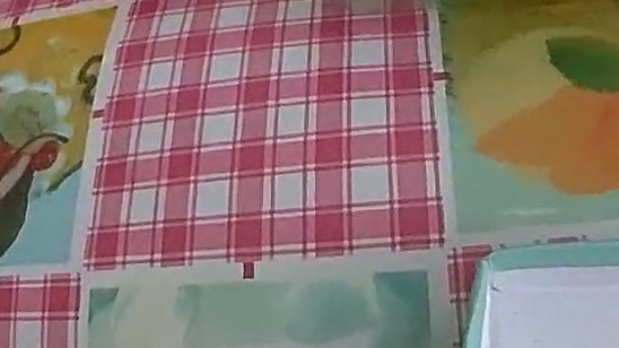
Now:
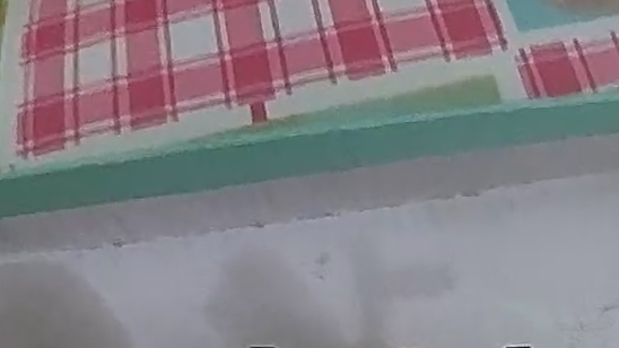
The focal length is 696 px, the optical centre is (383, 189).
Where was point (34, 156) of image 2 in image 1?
out of view
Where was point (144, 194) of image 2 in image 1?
out of view
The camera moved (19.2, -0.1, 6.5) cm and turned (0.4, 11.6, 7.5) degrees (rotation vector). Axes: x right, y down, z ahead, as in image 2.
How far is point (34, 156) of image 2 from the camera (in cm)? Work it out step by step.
Same point in image 1: out of view, so can't triangulate
Depth ≈ 15.6 cm
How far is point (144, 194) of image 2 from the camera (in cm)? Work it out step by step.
Same point in image 1: out of view, so can't triangulate
Depth ≈ 13.4 cm
